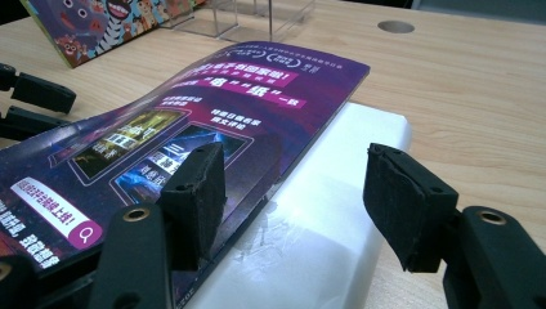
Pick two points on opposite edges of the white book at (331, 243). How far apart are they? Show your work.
Actual span ≈ 5.6 cm
Opposite edges: (274, 196), (372, 277)
Span in the image = √((372 - 274)² + (277 - 196)²) = 127 px
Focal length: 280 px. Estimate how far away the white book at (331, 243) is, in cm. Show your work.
Distance = focal length × actual span / span in the image = 280 × 5.6 / 127 = 12.3 cm
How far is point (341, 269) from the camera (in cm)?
11.2
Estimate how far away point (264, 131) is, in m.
0.161
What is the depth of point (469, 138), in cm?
22.2
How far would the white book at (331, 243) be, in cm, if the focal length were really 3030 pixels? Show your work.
Distance = focal length × actual span / span in the image = 3030 × 5.6 / 127 = 133.6 cm
